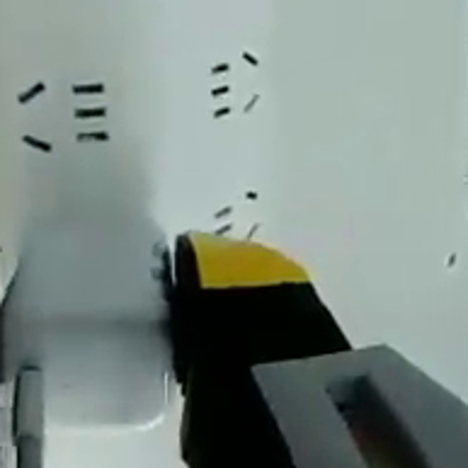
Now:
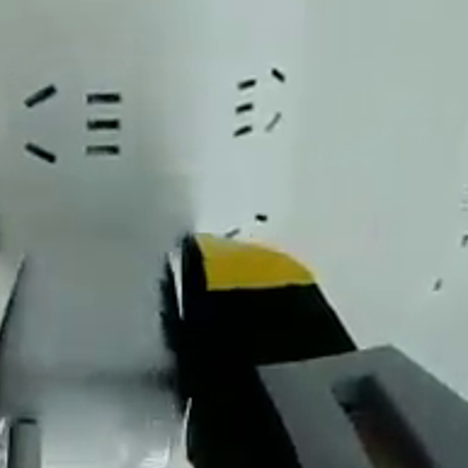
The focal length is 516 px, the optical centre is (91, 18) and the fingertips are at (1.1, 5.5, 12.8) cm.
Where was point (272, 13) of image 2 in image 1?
[238, 3]
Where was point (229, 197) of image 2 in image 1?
[216, 175]
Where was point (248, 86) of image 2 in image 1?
[222, 70]
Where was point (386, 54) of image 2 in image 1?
[361, 36]
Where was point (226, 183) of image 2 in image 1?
[211, 161]
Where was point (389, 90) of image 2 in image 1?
[368, 70]
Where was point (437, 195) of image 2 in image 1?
[435, 170]
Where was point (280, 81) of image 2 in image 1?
[252, 64]
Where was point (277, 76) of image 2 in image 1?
[249, 60]
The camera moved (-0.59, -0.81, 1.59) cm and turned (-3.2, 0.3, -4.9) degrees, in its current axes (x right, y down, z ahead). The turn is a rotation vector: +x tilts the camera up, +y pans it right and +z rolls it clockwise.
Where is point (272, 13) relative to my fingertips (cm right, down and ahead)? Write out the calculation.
Match in image 1: (238, 3)
Lens distortion: too large to triangulate
Depth ~ 13.5 cm
Right of the camera ~ 5.0 cm
Down from the camera ~ -0.1 cm
Offset = (right, down, depth) - fingertips = (5.0, -0.1, 13.5) - (1.1, 5.5, 12.8) = (3.9, -5.6, 0.7) cm
Between the fingers? no
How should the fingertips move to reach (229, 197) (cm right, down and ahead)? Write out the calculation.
Match in image 1: (216, 175)
Lens distortion: too large to triangulate
Depth ~ 13.6 cm
Right of the camera ~ 3.9 cm
Down from the camera ~ 5.1 cm
Offset = (right, down, depth) - fingertips = (3.9, 5.1, 13.6) - (1.1, 5.5, 12.8) = (2.8, -0.4, 0.8) cm
Between the fingers? maybe
